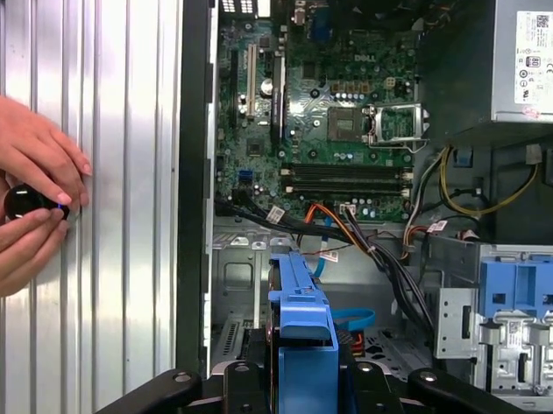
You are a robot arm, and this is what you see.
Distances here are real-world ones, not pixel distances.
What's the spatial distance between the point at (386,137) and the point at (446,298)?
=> 21.7 centimetres.
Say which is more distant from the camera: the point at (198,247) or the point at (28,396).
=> The point at (28,396).
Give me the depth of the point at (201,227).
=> 27.5 centimetres.
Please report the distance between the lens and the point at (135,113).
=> 44.7 centimetres.
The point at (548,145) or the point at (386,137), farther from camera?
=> The point at (386,137).
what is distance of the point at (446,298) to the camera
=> 29.2 centimetres.
